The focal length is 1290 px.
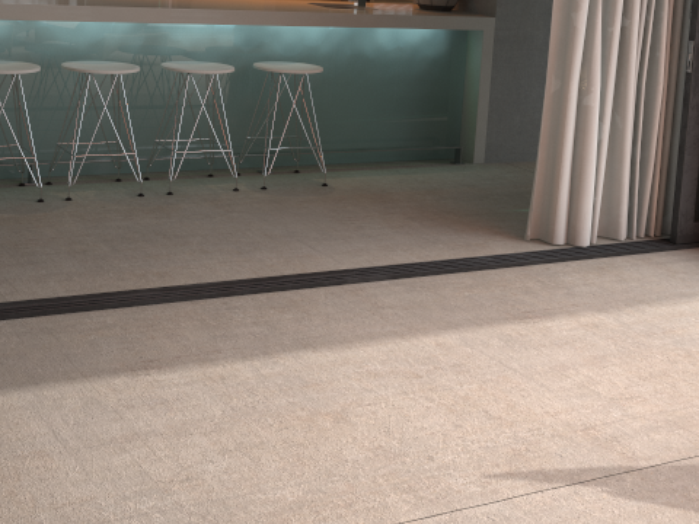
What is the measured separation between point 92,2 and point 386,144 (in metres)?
1.94

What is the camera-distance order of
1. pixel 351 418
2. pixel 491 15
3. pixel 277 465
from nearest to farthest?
1. pixel 277 465
2. pixel 351 418
3. pixel 491 15

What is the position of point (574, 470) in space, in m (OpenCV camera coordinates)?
(0.63, 0.58, 3.68)

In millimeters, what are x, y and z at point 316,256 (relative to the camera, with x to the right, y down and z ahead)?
(-136, -27, 5615)

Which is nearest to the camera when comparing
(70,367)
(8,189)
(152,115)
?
(70,367)

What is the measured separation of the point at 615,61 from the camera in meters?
5.87

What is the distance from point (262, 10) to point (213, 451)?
3703 mm

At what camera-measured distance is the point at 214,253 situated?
5.58m

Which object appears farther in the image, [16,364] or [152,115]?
[152,115]

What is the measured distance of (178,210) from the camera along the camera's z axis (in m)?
6.29

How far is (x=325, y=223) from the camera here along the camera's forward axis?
6191mm

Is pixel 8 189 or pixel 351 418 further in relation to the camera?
pixel 8 189

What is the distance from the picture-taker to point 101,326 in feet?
15.4

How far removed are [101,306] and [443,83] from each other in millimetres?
3476

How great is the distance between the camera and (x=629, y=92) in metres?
5.93

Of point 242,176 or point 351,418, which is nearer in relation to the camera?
point 351,418

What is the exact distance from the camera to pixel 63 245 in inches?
220

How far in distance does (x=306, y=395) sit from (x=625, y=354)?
3.99ft

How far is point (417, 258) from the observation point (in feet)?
18.6

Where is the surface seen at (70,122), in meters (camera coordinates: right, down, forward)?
(-1.36, -0.69, 6.49)

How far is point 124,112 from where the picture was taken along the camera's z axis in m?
6.91

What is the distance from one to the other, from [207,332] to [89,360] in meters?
0.46

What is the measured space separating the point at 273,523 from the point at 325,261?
231 cm
